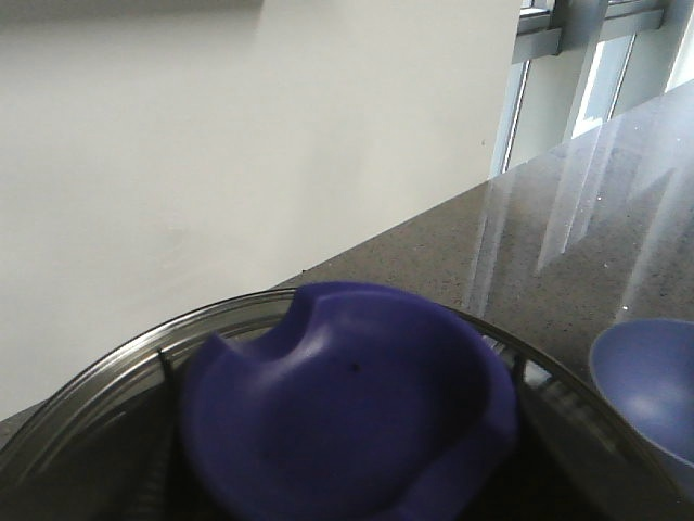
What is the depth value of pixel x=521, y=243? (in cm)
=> 62.4
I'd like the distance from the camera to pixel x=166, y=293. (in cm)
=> 43.5
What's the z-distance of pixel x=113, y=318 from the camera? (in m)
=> 0.409
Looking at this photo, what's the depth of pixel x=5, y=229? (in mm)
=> 329
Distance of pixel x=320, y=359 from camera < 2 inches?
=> nope
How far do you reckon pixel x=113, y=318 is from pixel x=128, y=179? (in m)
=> 0.111
